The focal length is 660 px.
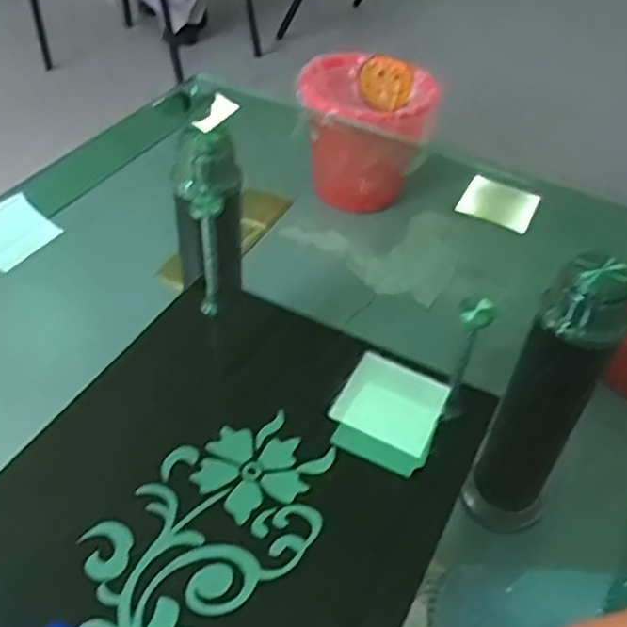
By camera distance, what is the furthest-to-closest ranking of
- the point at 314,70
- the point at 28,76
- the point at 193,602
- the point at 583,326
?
1. the point at 28,76
2. the point at 314,70
3. the point at 583,326
4. the point at 193,602

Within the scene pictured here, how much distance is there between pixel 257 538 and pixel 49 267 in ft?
2.339

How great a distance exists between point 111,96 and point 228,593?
175.1 cm

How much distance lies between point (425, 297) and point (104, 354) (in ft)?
1.975

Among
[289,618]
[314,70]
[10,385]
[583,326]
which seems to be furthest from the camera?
[314,70]

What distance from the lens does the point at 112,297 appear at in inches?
46.34

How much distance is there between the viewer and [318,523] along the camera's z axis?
638 mm

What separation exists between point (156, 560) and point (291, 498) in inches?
5.43

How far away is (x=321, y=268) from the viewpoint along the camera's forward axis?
1377mm

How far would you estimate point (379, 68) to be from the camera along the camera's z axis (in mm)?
1463

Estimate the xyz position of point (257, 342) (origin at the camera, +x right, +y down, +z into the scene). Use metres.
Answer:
(-0.073, 0.037, 0.863)

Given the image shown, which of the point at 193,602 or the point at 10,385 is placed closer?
the point at 193,602

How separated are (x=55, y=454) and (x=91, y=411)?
7.4 centimetres

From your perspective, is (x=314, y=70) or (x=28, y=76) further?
(x=28, y=76)

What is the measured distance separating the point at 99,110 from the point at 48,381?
1.100 meters

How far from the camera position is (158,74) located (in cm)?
194.0

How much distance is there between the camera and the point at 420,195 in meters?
1.466

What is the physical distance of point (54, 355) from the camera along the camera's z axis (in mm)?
1179

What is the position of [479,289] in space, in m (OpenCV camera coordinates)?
(0.335, -0.049, 1.337)

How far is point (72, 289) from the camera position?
1.155 meters

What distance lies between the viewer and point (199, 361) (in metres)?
0.873

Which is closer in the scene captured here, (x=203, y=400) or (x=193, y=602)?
(x=193, y=602)

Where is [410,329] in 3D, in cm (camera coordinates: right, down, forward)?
(18.8, 3.2, 128.1)
